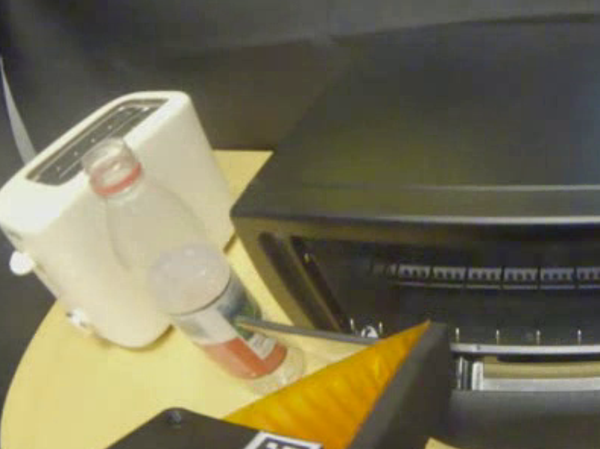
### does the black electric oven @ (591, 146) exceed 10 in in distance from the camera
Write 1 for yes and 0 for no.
0

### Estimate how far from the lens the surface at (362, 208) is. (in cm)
The depth is 19.6 cm.

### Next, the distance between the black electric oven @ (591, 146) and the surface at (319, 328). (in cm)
Straight line: 19.2 cm.

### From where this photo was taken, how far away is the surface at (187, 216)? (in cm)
Its depth is about 28.9 cm.

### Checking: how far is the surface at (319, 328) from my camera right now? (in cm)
I'd estimate 28.8 cm.

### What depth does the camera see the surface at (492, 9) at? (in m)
0.406 m, roughly.

